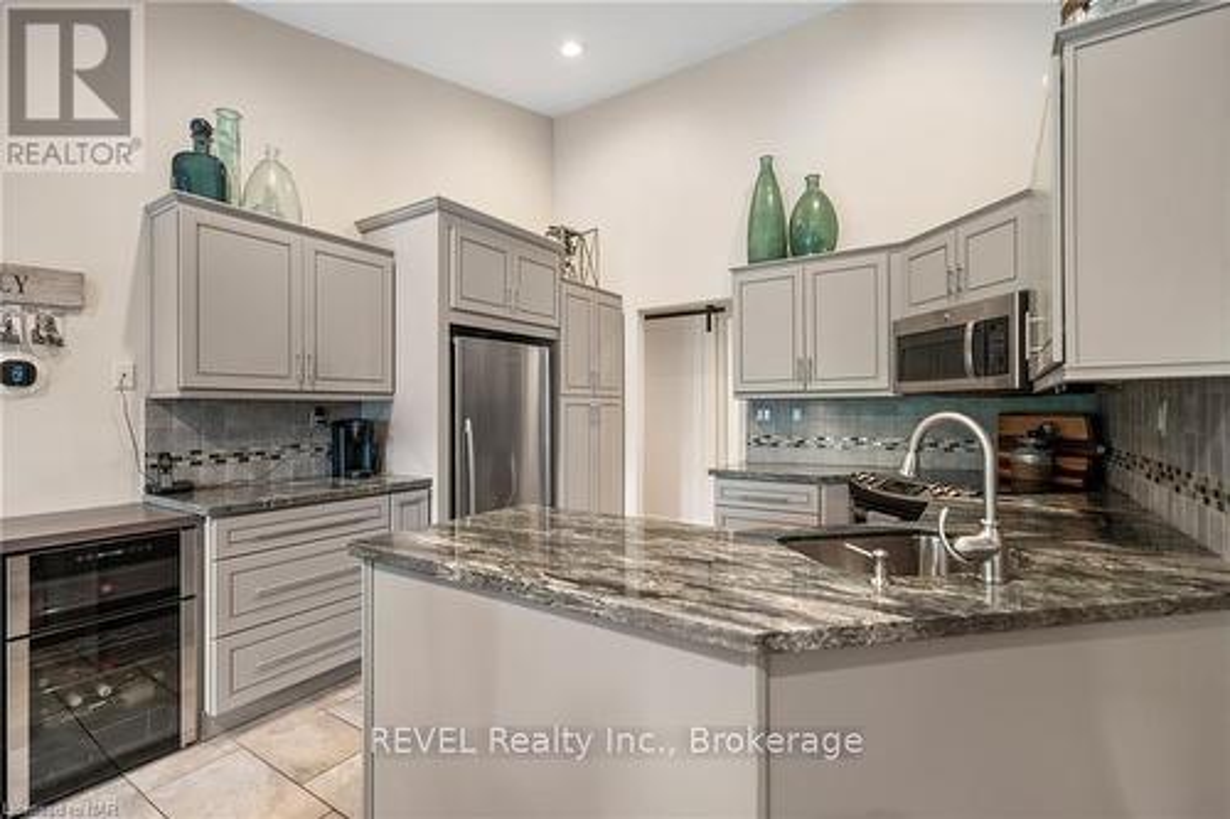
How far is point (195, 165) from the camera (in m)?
2.68
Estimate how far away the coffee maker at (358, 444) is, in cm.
319.1
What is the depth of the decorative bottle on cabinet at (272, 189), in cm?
292.2
